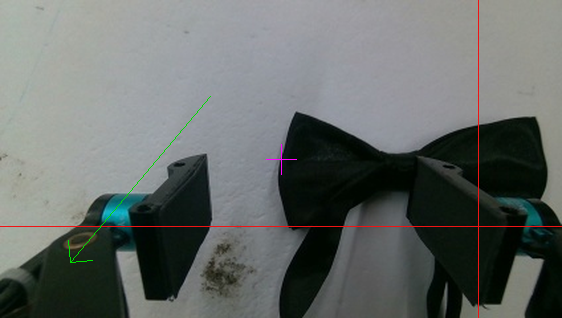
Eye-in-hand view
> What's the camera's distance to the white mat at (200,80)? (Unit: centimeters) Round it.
14
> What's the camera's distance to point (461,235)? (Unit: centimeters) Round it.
7
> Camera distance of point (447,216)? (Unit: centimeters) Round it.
8
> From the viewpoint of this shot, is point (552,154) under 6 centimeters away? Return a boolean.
false
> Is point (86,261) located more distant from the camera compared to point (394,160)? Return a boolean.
false
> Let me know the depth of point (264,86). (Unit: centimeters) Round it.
14
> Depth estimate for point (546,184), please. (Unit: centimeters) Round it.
11
